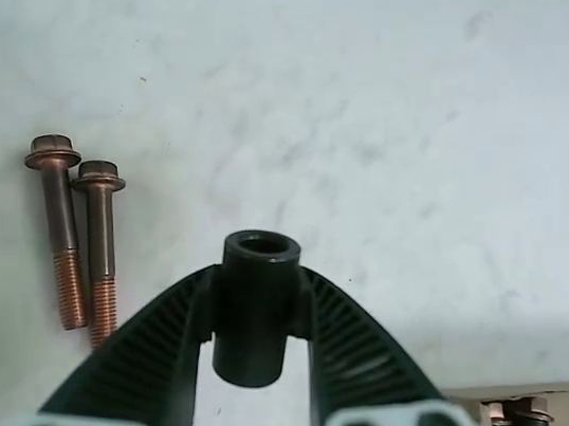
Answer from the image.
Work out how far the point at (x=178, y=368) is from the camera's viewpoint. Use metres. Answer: Approximately 0.094 metres.
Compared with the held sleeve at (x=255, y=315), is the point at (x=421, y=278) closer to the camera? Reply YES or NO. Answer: NO
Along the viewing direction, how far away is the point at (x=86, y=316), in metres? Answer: I'd say 0.187 metres.
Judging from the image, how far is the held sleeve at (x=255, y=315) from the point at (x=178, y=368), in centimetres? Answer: I'd say 3.2 centimetres.
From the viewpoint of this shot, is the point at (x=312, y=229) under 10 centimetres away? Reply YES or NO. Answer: NO
